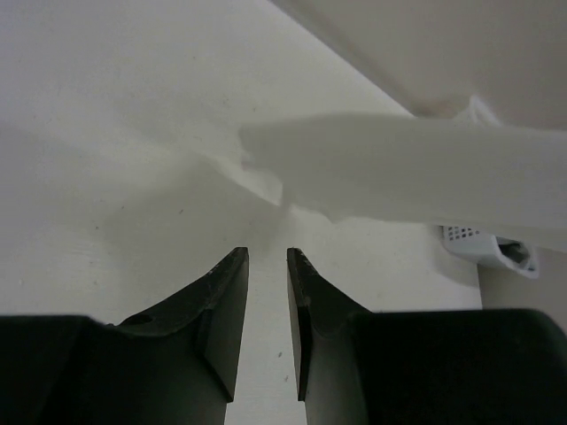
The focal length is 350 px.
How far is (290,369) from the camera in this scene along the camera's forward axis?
1.257 feet

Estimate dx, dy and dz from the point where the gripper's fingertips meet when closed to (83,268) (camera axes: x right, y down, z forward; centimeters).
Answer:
(-15.2, 2.5, 12.8)

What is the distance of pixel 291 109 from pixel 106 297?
33.9 cm

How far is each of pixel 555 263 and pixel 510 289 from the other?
3.98 inches

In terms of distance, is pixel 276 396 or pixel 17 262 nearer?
pixel 17 262

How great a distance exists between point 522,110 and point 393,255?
484 mm

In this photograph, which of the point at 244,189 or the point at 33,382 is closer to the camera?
the point at 33,382

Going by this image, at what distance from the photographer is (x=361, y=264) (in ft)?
1.666

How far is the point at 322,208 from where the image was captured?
0.475 m

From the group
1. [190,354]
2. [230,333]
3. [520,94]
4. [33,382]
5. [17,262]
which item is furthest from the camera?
[520,94]

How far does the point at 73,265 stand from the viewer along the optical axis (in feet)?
0.898

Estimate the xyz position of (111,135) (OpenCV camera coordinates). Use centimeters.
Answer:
(-15.3, -7.5, 31.6)

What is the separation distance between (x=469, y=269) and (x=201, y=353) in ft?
2.634

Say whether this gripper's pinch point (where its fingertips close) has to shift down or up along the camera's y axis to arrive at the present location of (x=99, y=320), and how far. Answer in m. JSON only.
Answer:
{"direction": "down", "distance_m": 0.066}

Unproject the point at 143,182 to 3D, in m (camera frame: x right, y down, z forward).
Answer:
(-0.126, -0.033, 0.326)

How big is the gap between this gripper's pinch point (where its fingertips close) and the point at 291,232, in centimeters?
28.3

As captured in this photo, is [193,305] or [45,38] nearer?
[193,305]

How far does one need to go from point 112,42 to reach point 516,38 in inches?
24.56

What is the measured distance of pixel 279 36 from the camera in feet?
1.657

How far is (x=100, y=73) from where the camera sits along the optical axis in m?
0.322

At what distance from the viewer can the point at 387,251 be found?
557 mm

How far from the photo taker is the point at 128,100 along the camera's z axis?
334mm

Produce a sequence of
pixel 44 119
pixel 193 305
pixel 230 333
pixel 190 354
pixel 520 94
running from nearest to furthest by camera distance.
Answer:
pixel 190 354, pixel 193 305, pixel 230 333, pixel 44 119, pixel 520 94

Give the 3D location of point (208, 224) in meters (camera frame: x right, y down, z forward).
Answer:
(-0.071, 0.007, 0.360)

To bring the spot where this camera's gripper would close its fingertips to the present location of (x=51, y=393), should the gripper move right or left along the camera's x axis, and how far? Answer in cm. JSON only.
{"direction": "left", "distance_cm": 1.6}

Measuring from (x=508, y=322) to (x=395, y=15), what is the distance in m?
0.636

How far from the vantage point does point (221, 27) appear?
0.434 metres
